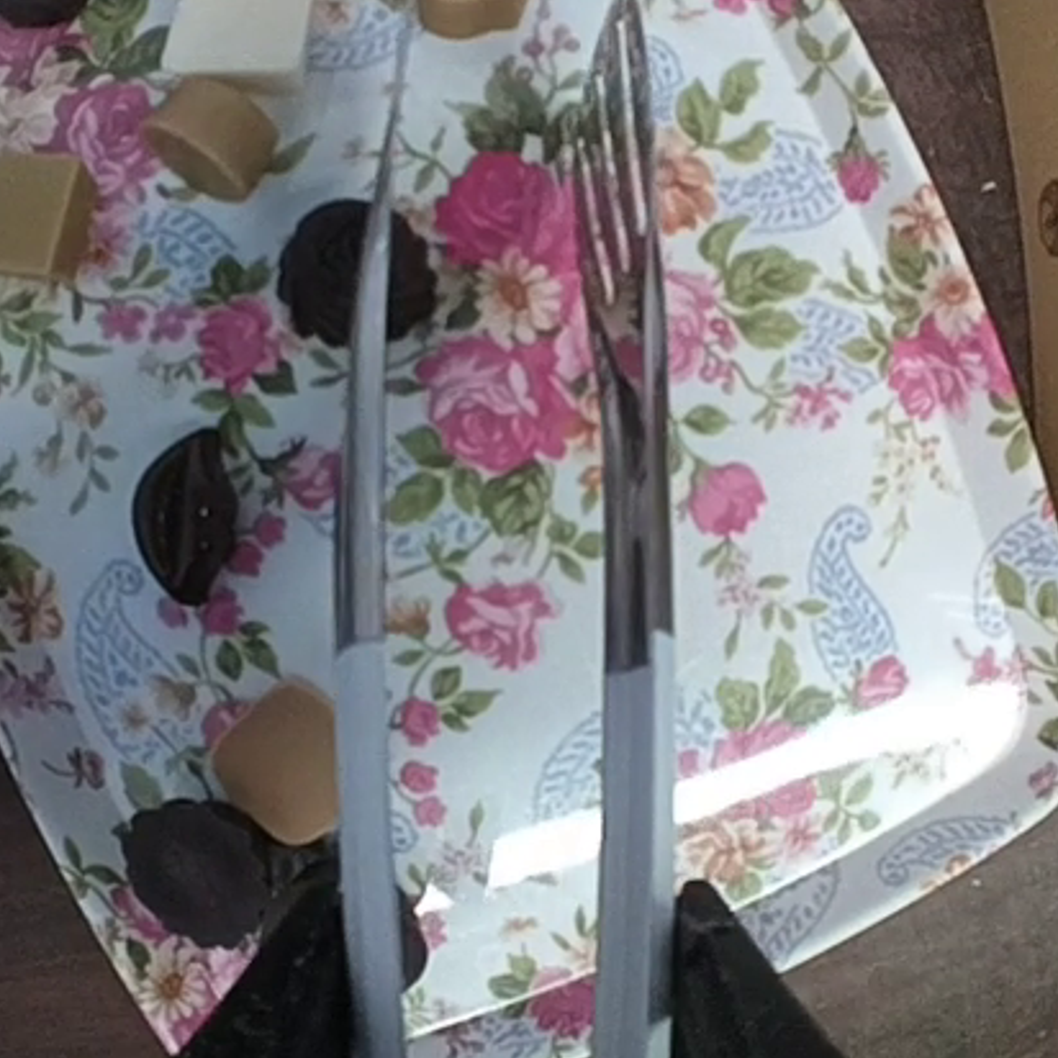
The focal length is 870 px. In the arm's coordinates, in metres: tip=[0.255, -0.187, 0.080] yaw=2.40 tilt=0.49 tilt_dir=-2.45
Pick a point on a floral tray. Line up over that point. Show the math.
Floral tray: at (884, 686)
Going straight down, the gripper lands at: (484, 768)
Gap right in the picture ≈ 0.084 m
Gap up in the picture ≈ 0.013 m
Picture right, in the arm's axes = (cos(yaw), sin(yaw)) = (cos(2.40), sin(2.40)) = (-0.737, 0.675)
Picture up, in the arm's axes = (-sin(yaw), cos(yaw)) = (-0.675, -0.737)
Move = gap right × picture right + gap up × picture up = 0.084 × (-0.737, 0.675) + 0.013 × (-0.675, -0.737) = (-0.071, 0.047) m
Goal = tip + move = (0.255, -0.187) + (-0.071, 0.047) = (0.184, -0.140) m
Distance to move = √((-0.071)² + 0.047²) = 0.085 m
Lined up before moving (within 0.02 m)? 0.085 ≥ 0.02, so no
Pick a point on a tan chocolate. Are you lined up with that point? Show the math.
Tan chocolate: at (211, 134)
Going straight down, the gripper lands at: (484, 768)
Gap right in the picture ≈ -0.052 m
Gap up in the picture ≈ 0.116 m
Picture right, in the arm's axes = (cos(yaw), sin(yaw)) = (cos(2.40), sin(2.40)) = (-0.737, 0.675)
Picture up, in the arm's axes = (-sin(yaw), cos(yaw)) = (-0.675, -0.737)
Move = gap right × picture right + gap up × picture up = -0.052 × (-0.737, 0.675) + 0.116 × (-0.675, -0.737) = (-0.040, -0.121) m
Goal = tip + move = (0.255, -0.187) + (-0.040, -0.121) = (0.215, -0.308) m
Distance to move = √((-0.040)² + (-0.121)²) = 0.127 m
Lined up (within 0.02 m)? 0.127 ≥ 0.02, so no
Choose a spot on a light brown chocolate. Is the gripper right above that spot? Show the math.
Light brown chocolate: at (29, 224)
Going straight down, the gripper lands at: (484, 768)
Gap right in the picture ≈ -0.087 m
Gap up in the picture ≈ 0.101 m
Picture right, in the arm's axes = (cos(yaw), sin(yaw)) = (cos(2.40), sin(2.40)) = (-0.737, 0.675)
Picture up, in the arm's axes = (-sin(yaw), cos(yaw)) = (-0.675, -0.737)
Move = gap right × picture right + gap up × picture up = -0.087 × (-0.737, 0.675) + 0.101 × (-0.675, -0.737) = (-0.004, -0.133) m
Goal = tip + move = (0.255, -0.187) + (-0.004, -0.133) = (0.251, -0.320) m
Distance to move = √((-0.004)² + (-0.133)²) = 0.133 m
Lined up (within 0.02 m)? 0.133 ≥ 0.02, so no
